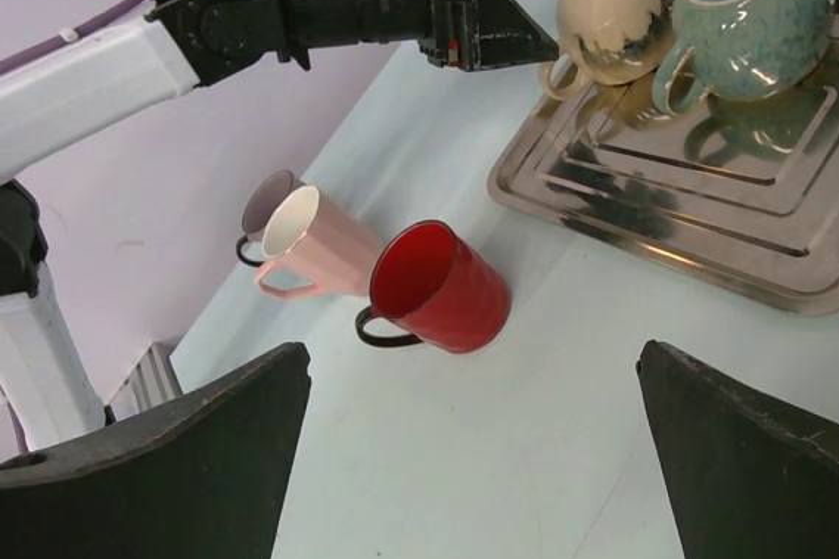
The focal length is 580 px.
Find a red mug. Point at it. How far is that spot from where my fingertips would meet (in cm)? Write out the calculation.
Where the fingertips would meet: at (473, 353), depth ≈ 14.9 cm
Red mug: at (428, 269), depth ≈ 50.3 cm
Forward = object depth − fingertip depth = 50.3 − 14.9 = 35.4 cm
Right of the fingertips ≈ -4.2 cm
Down from the fingertips ≈ -3.3 cm
Total distance = √(forward² + right² + down²) = √(35.4² + (-4.2)² + (-3.3)²) = 35.8 cm
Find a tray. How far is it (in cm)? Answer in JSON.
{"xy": [782, 199], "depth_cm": 38.7}
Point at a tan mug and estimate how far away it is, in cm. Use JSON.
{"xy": [614, 3], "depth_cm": 47.1}
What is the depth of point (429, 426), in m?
0.481
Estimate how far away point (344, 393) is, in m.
0.568
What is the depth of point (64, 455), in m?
0.079
